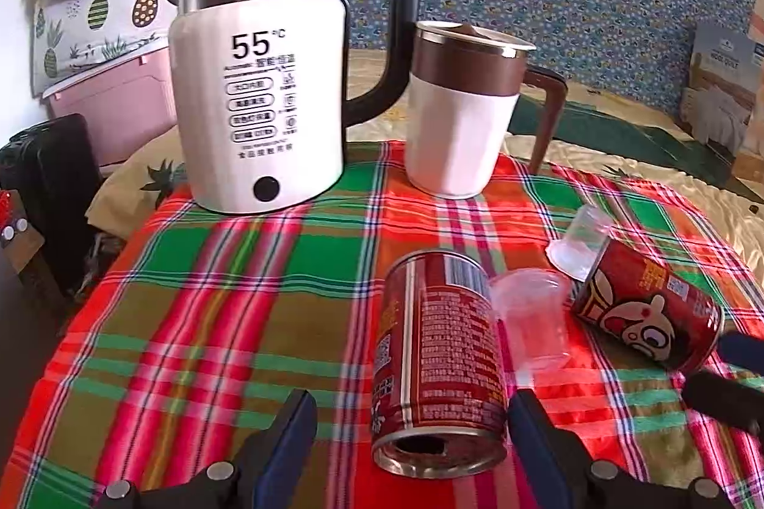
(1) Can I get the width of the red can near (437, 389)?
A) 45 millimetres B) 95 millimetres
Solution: A
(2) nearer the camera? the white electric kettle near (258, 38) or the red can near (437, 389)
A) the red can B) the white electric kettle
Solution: A
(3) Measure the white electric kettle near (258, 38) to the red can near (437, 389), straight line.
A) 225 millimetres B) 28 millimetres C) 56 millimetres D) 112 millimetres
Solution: A
